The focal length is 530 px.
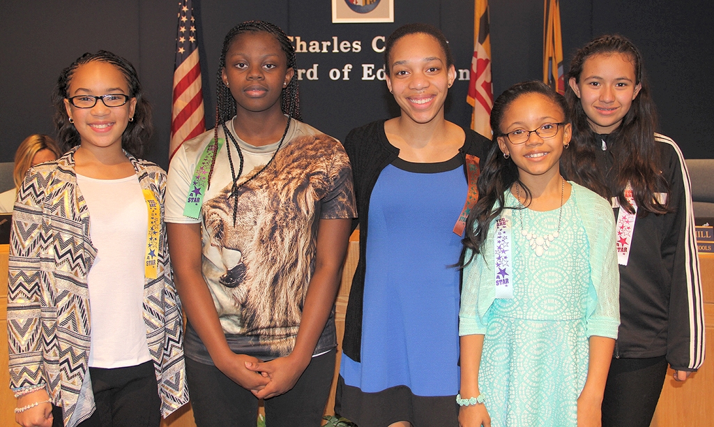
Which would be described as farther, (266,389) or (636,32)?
(636,32)

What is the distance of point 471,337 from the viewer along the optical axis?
1.60 metres

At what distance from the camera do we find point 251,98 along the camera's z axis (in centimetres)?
166

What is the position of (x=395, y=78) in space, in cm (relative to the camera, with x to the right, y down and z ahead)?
(13, -44, 176)

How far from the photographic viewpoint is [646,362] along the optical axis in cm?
176

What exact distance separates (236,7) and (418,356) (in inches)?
169

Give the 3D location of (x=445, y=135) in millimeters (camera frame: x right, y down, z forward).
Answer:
(295, -260, 1788)

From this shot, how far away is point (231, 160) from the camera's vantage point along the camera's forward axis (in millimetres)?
1671

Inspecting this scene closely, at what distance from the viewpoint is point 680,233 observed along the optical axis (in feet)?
5.85

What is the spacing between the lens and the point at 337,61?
4992 mm

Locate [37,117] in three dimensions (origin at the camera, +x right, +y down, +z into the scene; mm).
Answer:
(-3026, -907, 5062)

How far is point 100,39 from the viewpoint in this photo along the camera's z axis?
503 cm

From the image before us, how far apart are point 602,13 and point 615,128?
144 inches

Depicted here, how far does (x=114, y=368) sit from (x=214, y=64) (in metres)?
3.92

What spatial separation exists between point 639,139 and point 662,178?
0.15 meters

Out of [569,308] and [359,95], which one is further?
[359,95]

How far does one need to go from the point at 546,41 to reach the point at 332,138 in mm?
3485

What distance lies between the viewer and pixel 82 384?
1591 mm

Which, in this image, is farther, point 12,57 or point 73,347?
point 12,57

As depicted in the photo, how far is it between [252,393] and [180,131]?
3.39 m

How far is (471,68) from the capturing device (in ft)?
16.0
